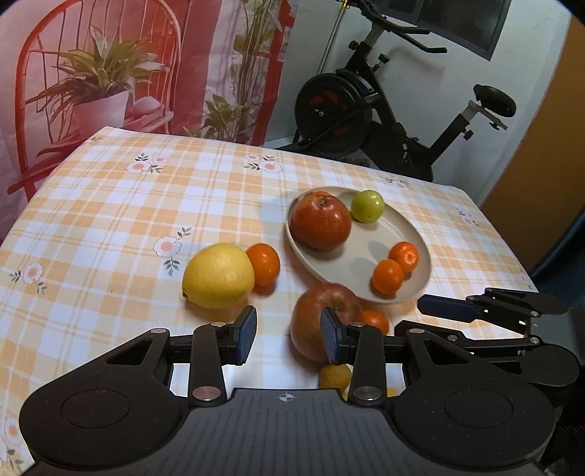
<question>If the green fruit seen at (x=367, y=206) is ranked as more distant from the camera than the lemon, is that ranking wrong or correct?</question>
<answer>Correct</answer>
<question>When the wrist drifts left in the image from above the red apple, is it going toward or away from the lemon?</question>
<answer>Toward</answer>
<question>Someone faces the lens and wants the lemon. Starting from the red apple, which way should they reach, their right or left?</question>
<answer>Right</answer>
